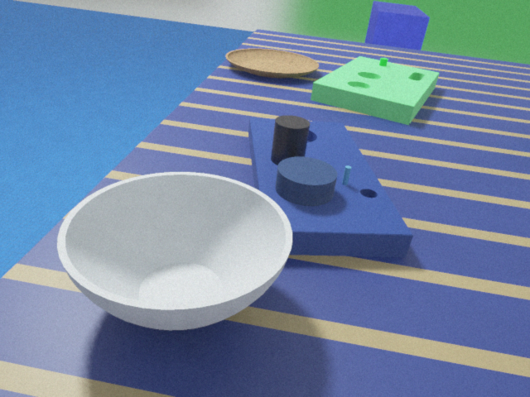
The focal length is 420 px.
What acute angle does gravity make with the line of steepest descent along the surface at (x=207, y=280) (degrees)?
around 90 degrees
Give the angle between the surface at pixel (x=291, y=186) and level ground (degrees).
around 90 degrees
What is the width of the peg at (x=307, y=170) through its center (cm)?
around 4 centimeters
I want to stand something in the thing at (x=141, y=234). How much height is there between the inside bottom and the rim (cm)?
around 4 centimeters
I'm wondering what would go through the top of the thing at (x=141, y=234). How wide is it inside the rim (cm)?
around 10 centimeters
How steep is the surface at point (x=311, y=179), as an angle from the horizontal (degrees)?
around 0 degrees
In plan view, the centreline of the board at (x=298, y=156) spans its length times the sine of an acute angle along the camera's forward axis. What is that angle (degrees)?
around 85 degrees
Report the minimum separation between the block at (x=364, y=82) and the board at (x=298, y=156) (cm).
around 9 centimeters
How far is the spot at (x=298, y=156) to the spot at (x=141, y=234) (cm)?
around 12 centimeters
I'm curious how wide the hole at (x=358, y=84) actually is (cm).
around 3 centimeters
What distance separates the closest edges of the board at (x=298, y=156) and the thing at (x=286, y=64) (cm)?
around 17 centimeters
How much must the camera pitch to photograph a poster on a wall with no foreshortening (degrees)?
around 31 degrees
